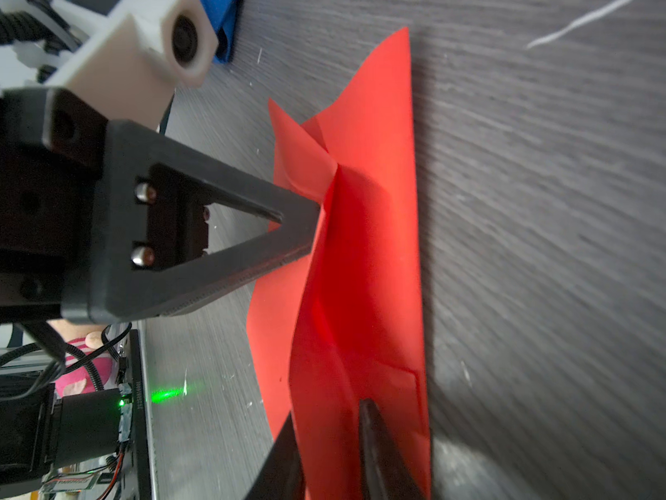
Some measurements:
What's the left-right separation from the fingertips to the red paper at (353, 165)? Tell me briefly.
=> Looks like 8 millimeters to the right.
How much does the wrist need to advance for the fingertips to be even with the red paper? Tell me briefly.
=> 47 millimeters more.
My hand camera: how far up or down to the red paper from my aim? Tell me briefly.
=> 67 millimeters up.
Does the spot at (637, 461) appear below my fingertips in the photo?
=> Yes.
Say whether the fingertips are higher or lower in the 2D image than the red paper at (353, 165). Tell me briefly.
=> The fingertips are lower in the 2D image.
